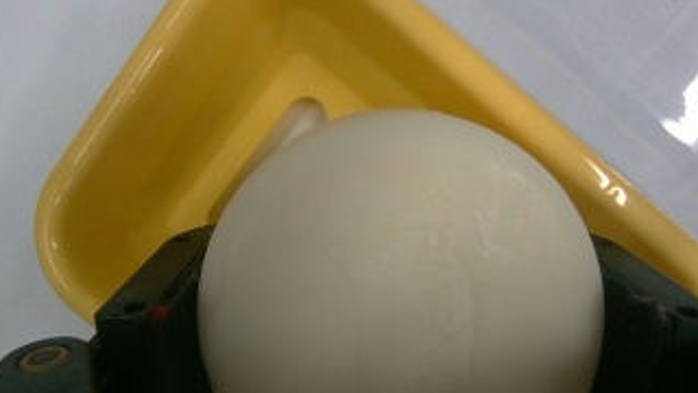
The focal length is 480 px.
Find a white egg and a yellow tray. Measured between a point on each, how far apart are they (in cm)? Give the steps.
White egg: pixel (402, 300), depth ≈ 6.9 cm
Yellow tray: pixel (190, 88), depth ≈ 10.7 cm
Offset in the image plane ≈ 6.1 cm
Depth offset = 10.7 − 6.9 = 3.8 cm
Total distance = √(offset in the image plane² + depth offset²) = √(6.1² + 3.8²) = 7.2 cm
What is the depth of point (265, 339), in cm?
7.4
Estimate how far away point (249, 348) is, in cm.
7.5
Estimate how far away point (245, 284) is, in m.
0.075
